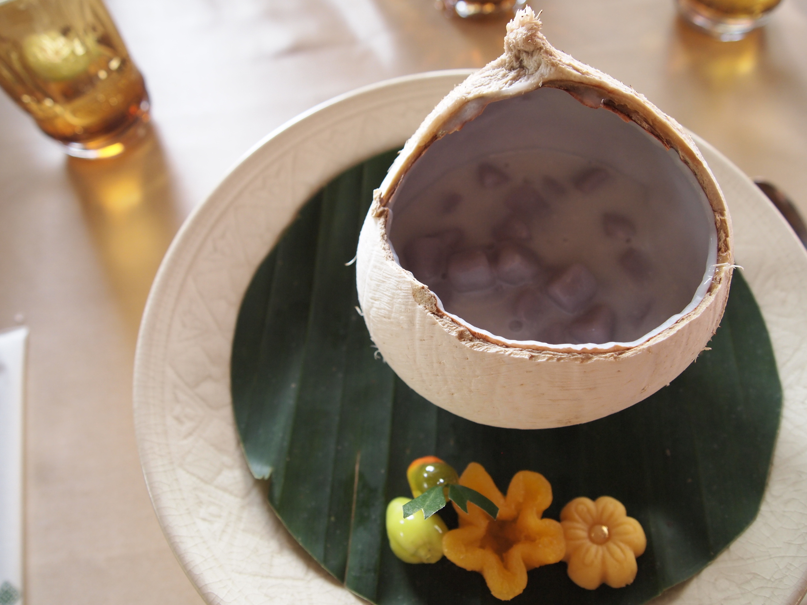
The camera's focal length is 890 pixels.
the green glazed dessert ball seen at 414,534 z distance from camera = 30.6 cm.
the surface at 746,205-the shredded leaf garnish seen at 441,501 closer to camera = The shredded leaf garnish seen at 441,501.
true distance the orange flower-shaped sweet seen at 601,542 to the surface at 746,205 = 15.0 cm.
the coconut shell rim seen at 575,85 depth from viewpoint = 28.4 cm.
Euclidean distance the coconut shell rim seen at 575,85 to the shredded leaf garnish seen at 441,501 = 13.9 cm.
